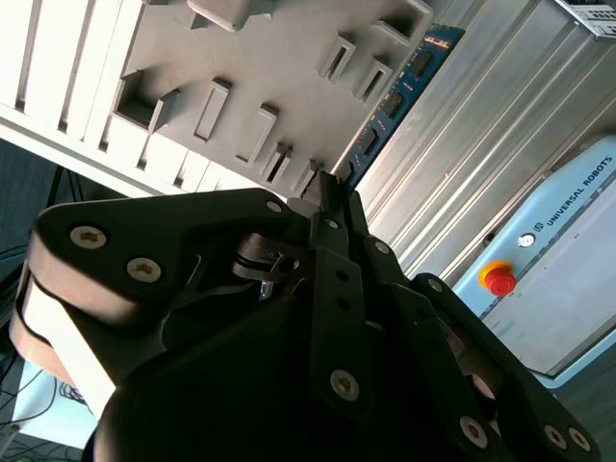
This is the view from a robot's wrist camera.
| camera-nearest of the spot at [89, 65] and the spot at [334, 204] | The spot at [334, 204] |
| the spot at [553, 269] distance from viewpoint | 41.4 centimeters |
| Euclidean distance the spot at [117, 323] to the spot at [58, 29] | 36.1 centimeters |
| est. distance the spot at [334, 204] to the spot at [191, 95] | 25.7 centimeters |
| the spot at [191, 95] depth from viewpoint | 34.6 centimeters |
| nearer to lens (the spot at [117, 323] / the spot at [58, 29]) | The spot at [117, 323] |
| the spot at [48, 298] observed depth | 7.4 centimeters |
